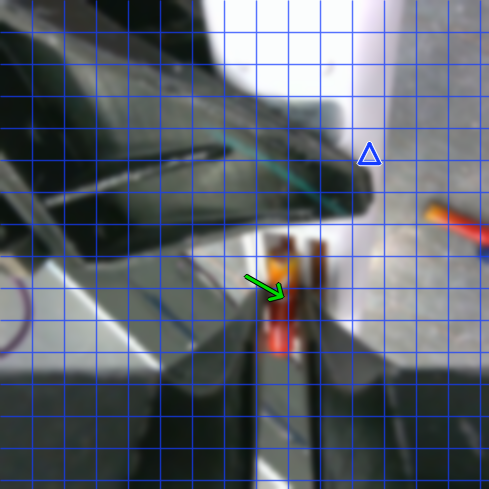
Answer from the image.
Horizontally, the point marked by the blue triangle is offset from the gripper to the right.
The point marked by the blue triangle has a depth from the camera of 10 cm.
